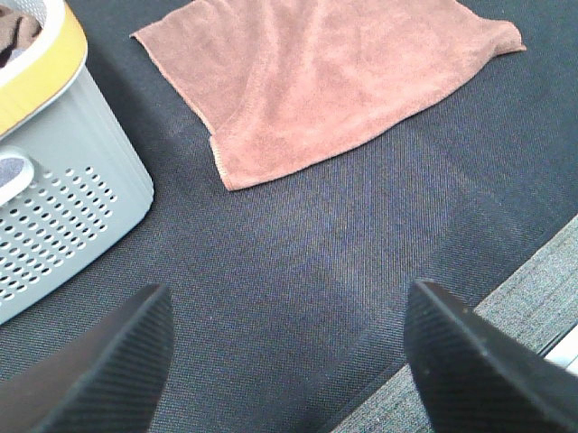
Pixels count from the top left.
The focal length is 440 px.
What's the planar correction from the current tool axis to the towel at (x=292, y=81)? Tell me briefly. 1.1 centimeters right and 2.0 centimeters up, roughly.
Report the distance the grey cloth at (x=533, y=307) lies ahead of the fingertips along the gripper's heading. Answer in a sentence. That'd be 18.1 centimeters.
The towel at (x=292, y=81) — depth? Tell me briefly. Around 46.7 centimeters.
Is the yellow rim strip on the gripper's line, within 5 centimeters? nope
What's the remaining forward stroke to the yellow rim strip? Tell me briefly. Approx. 15.2 centimeters.
